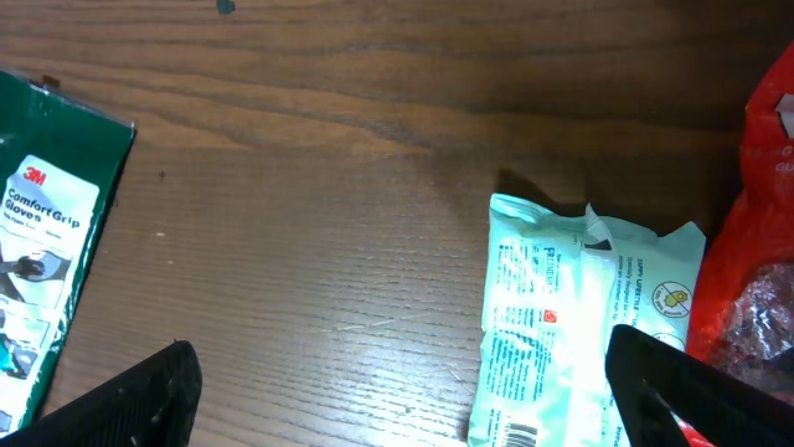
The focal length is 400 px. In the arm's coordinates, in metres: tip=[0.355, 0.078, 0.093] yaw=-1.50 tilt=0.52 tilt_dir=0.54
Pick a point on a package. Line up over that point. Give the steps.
Package: pixel (65, 144)
Where the gripper would land: (447, 301)
Offset right in the image ≈ -0.235 m
Offset up in the image ≈ 0.086 m
Image right, in the arm's axes = (cos(yaw), sin(yaw)) = (cos(-1.50), sin(-1.50)) = (0.071, -0.997)
Image up, in the arm's axes = (-sin(yaw), cos(yaw)) = (0.997, 0.071)
Move = offset right * image right + offset up * image up = -0.235 * (0.071, -0.997) + 0.086 * (0.997, 0.071) = (0.069, 0.240) m
New position = tip + move = (0.355, 0.078) + (0.069, 0.240) = (0.424, 0.318) m
Length of the move = sqrt(0.069^2 + 0.240^2) = 0.250 m
Already lined up (within 0.02 m)? 0.250 >= 0.02, so no
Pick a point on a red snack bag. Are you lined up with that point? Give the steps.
Red snack bag: pixel (740, 340)
Where the gripper would land: (447, 301)
Offset right in the image ≈ 0.110 m
Offset up in the image ≈ -0.006 m
Image right, in the arm's axes = (cos(yaw), sin(yaw)) = (cos(-1.50), sin(-1.50)) = (0.071, -0.997)
Image up, in the arm's axes = (-sin(yaw), cos(yaw)) = (0.997, 0.071)
Move = offset right * image right + offset up * image up = 0.110 * (0.071, -0.997) + (-0.006) * (0.997, 0.071) = (0.002, -0.110) m
New position = tip + move = (0.355, 0.078) + (0.002, -0.110) = (0.357, -0.032) m
Length of the move = sqrt(0.002^2 + (-0.110)^2) = 0.110 m
Lined up (within 0.02 m)? 0.110 >= 0.02, so no
